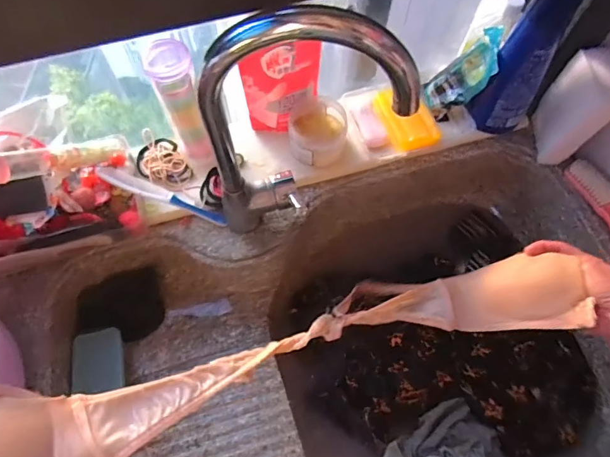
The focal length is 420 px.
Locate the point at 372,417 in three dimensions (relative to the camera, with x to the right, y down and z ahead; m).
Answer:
(0.103, 0.287, 0.643)

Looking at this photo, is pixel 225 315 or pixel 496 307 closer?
pixel 496 307

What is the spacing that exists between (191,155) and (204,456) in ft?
1.34

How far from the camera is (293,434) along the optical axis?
54.8 centimetres

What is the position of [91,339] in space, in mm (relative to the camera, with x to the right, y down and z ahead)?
(-302, 157, 589)

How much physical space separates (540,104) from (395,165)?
231 millimetres

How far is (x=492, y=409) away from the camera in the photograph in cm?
63.1

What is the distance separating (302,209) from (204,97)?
27.5 centimetres

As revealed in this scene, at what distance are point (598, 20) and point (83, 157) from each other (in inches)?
26.30

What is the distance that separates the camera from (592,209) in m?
0.62

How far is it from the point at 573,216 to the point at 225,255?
0.51m

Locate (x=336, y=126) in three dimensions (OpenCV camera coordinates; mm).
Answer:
(47, -153, 641)

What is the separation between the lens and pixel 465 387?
653 mm

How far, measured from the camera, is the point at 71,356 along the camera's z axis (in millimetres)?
586

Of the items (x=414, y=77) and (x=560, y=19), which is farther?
(x=560, y=19)

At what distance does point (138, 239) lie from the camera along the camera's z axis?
599 millimetres

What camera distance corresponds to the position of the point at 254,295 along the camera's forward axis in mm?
673

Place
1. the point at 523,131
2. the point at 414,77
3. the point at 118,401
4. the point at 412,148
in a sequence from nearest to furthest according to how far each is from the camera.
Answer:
the point at 414,77 → the point at 118,401 → the point at 412,148 → the point at 523,131

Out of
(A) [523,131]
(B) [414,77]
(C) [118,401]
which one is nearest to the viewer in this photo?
(B) [414,77]

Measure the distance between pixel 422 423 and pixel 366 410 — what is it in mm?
82

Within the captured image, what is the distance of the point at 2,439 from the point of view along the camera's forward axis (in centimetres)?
34.7

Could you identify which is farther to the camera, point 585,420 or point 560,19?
point 585,420

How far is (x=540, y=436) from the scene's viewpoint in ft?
2.11
